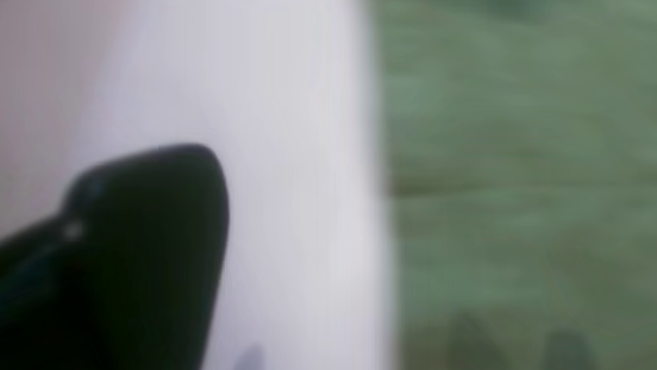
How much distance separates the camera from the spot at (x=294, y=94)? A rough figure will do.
approximately 9 inches
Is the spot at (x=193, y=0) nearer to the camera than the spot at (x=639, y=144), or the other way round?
the spot at (x=639, y=144)
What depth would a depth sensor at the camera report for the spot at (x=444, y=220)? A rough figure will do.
approximately 8 inches
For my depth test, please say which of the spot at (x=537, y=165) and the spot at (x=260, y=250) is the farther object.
the spot at (x=260, y=250)
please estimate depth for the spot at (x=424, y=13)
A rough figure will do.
approximately 9 inches
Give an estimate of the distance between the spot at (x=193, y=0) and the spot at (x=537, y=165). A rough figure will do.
approximately 6 inches
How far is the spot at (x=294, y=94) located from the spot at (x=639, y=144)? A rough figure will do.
approximately 5 inches
